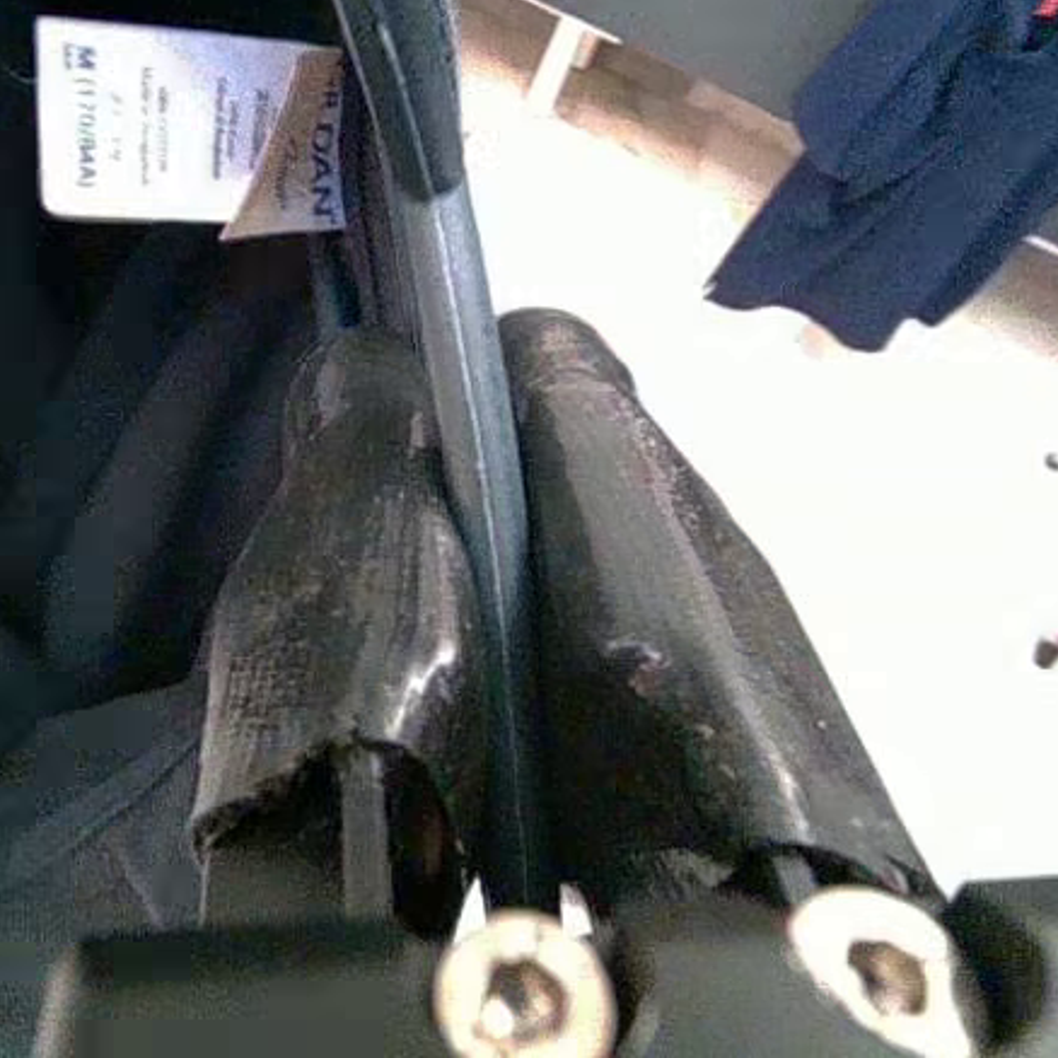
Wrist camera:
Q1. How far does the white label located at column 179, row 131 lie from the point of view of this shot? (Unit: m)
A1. It's about 0.112 m away.

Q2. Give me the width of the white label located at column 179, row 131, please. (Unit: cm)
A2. About 2.2 cm across.

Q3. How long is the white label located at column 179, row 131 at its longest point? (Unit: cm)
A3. Maybe 3.4 cm.

